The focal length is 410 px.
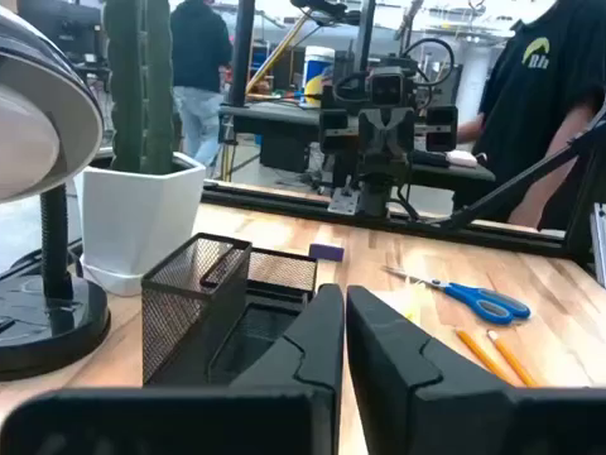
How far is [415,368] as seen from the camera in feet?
0.205

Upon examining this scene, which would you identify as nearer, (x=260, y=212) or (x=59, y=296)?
(x=59, y=296)

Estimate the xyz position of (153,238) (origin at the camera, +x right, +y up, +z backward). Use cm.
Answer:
(-16.8, -1.2, -45.9)

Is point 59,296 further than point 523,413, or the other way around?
point 59,296

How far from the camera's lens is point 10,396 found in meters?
0.328

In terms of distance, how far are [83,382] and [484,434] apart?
38.7 centimetres

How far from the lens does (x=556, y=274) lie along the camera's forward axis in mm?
672

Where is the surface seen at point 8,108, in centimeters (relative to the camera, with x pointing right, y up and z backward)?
(-17.6, 7.1, -24.4)

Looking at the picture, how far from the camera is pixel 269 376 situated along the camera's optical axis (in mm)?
61

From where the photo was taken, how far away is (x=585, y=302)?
0.598 m

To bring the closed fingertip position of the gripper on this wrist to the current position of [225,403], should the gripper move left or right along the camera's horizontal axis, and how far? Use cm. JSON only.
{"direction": "left", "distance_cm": 1.8}

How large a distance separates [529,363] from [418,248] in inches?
11.26

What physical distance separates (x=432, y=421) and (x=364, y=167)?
0.681m

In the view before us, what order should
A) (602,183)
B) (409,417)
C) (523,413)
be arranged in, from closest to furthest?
(523,413)
(409,417)
(602,183)

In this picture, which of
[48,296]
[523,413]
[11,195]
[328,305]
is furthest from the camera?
[48,296]

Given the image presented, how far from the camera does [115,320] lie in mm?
429

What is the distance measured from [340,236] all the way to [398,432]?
0.664 m

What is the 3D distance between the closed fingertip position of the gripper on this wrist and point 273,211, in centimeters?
71.5

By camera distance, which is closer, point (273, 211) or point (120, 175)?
point (120, 175)

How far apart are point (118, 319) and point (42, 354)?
0.089 metres

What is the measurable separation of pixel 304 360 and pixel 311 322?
17mm

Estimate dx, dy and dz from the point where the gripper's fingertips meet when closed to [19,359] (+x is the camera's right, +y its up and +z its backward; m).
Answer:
(-0.249, -0.090, -0.231)

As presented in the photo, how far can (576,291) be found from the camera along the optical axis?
628 millimetres

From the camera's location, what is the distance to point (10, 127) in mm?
249

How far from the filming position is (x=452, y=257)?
2.280 feet

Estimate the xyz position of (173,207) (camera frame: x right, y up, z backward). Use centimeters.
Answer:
(-14.6, 2.2, -46.2)

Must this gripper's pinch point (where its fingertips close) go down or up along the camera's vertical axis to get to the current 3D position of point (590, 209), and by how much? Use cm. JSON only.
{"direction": "up", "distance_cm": 5.2}
